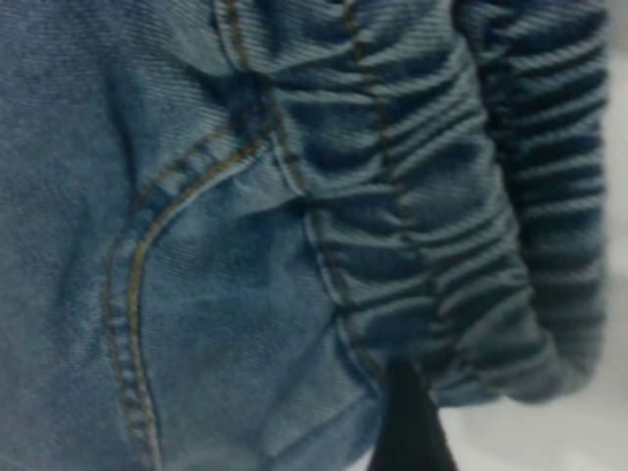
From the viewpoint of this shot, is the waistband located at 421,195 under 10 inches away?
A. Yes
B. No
A.
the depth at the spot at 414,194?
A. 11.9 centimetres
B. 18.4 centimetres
A.
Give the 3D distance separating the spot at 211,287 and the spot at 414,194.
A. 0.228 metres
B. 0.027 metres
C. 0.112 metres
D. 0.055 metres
D.
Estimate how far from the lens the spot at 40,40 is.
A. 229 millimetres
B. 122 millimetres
B.
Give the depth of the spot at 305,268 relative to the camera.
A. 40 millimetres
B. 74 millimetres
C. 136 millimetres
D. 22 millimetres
C.
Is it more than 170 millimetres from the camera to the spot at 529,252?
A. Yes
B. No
B.
